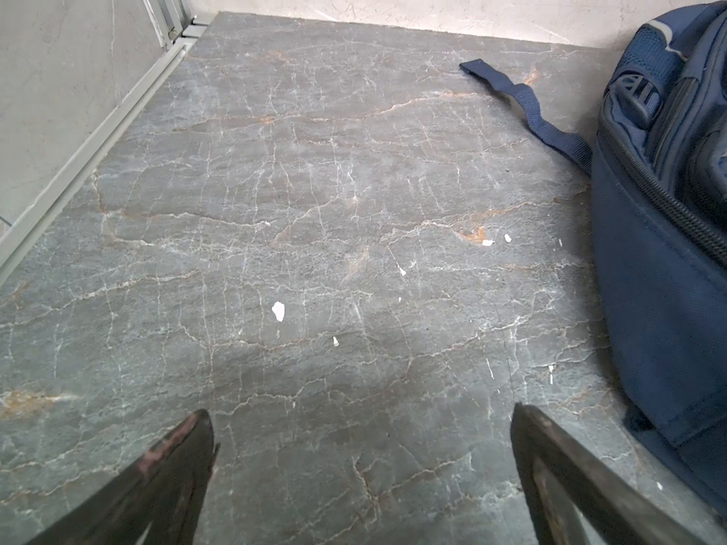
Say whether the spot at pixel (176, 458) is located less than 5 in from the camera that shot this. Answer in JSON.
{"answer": true}
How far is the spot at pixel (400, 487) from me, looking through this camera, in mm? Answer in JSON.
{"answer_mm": 127}
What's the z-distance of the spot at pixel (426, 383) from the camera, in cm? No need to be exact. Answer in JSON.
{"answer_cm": 15}
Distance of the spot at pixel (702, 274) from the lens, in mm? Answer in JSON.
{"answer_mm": 118}
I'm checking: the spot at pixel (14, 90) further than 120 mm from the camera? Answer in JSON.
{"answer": true}
